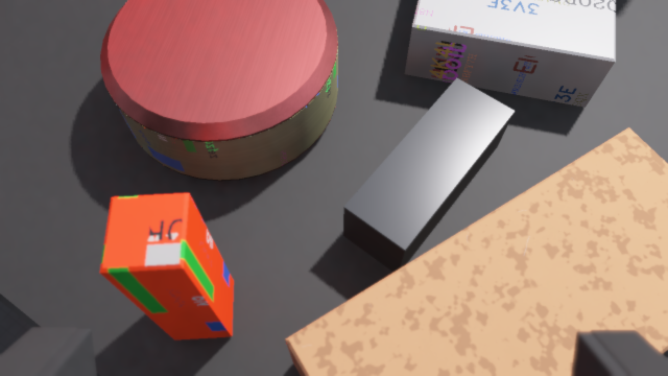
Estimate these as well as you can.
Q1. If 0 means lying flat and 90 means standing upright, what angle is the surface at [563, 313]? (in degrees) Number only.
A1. 0

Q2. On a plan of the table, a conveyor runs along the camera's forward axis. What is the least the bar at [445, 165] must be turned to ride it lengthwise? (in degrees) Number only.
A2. 39

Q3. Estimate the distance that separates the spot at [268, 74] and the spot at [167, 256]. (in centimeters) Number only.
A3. 8.4

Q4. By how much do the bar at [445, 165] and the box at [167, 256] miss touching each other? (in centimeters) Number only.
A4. 4.1

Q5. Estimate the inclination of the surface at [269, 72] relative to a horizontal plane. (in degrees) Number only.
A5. 0

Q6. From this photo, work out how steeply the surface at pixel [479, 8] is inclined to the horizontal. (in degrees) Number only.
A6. 0

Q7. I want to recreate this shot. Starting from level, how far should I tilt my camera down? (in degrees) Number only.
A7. 62

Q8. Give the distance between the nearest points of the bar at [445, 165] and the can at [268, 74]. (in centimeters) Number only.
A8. 3.1

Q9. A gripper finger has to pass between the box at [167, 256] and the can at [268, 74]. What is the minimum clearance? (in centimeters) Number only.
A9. 3.7

